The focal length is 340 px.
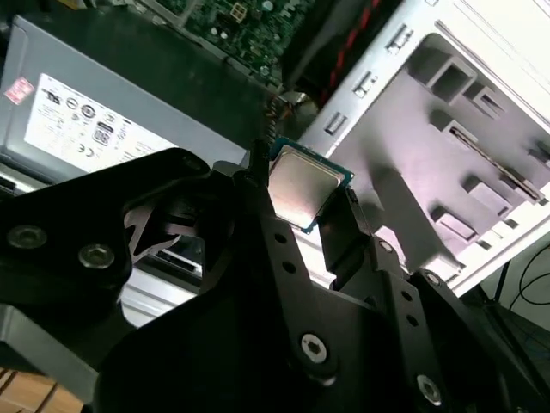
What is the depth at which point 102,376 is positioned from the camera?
5.2 centimetres

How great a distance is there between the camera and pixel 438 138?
34.0 centimetres

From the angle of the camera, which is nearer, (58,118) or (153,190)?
(153,190)

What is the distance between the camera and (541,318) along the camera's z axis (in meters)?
1.58

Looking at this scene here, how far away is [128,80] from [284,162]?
0.301 ft

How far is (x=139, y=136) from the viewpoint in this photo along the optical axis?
0.597ft

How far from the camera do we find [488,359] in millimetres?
87

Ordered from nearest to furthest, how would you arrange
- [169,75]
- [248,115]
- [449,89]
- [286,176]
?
[286,176] < [169,75] < [248,115] < [449,89]

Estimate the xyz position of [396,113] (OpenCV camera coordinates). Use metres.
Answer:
(0.118, -0.088, 0.327)

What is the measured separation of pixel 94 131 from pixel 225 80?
116mm

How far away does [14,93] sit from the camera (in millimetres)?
170

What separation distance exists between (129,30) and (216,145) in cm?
11.2

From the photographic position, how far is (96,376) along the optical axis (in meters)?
0.06

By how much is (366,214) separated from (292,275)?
320 millimetres

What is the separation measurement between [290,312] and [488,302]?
140.8 centimetres

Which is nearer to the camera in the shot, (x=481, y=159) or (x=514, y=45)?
(x=514, y=45)

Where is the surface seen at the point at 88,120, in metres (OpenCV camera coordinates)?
(-0.098, -0.044, 0.177)

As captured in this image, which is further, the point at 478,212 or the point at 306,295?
the point at 478,212

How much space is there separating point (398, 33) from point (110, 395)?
0.508ft

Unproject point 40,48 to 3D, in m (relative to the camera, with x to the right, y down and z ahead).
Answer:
(-0.110, -0.074, 0.159)

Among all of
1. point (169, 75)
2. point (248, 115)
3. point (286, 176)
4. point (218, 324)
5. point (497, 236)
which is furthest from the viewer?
point (497, 236)

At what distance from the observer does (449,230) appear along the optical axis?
1.268 feet

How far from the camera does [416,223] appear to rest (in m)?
0.28
